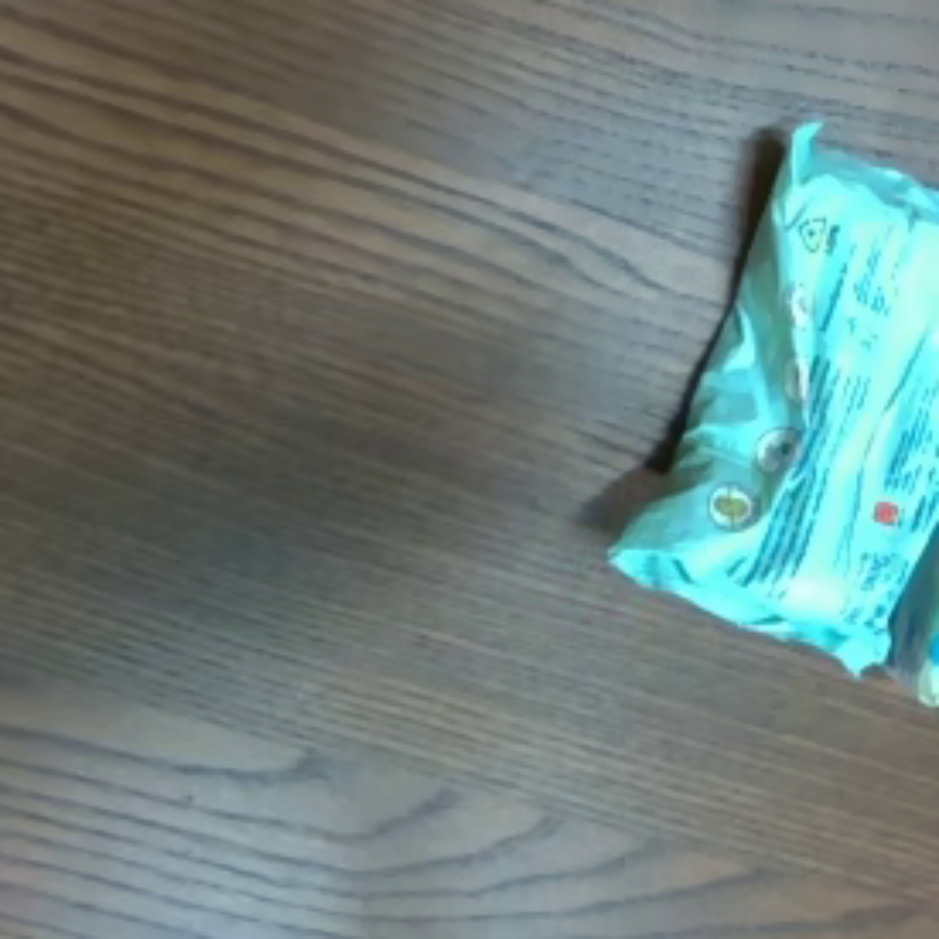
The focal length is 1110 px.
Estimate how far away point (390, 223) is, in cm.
28.4
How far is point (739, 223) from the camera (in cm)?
29.1
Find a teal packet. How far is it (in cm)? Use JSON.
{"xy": [882, 315], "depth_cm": 27.2}
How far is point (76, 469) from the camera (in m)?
0.287
